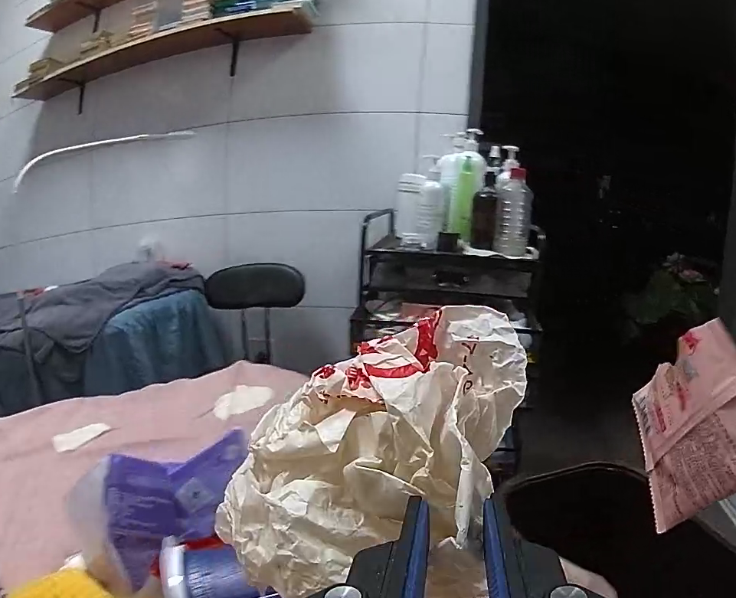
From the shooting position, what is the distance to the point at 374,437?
5.12 inches

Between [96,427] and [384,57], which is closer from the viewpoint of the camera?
[96,427]

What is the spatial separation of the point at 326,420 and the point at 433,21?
1.425 m

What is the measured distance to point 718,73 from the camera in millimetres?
1608

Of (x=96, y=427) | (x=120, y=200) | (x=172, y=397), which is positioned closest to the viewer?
(x=96, y=427)

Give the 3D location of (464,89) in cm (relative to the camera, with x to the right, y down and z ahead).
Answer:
(25.2, -62.8, 127.4)

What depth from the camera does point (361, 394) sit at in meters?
0.138

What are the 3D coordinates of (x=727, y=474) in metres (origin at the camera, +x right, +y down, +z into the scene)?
(0.188, 0.086, 0.182)

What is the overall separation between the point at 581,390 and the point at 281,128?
2022 millimetres

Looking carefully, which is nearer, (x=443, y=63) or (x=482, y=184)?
(x=482, y=184)

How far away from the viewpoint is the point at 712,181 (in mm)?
2159

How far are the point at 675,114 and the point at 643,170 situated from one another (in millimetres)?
464

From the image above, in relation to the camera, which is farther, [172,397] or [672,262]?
[672,262]

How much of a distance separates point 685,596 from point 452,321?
464 millimetres

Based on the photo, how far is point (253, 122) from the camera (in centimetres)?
139.5

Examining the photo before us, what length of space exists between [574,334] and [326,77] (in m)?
2.679

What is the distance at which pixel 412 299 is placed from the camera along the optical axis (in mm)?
899

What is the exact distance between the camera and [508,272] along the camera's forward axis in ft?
2.932

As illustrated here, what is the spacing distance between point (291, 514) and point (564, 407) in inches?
91.44

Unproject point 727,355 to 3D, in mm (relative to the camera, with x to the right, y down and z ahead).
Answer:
(187, 22, 194)

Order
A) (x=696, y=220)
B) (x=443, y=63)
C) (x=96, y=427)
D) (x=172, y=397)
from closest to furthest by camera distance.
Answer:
1. (x=96, y=427)
2. (x=172, y=397)
3. (x=443, y=63)
4. (x=696, y=220)

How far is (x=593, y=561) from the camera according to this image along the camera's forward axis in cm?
47.2

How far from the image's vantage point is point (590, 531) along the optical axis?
0.469 metres
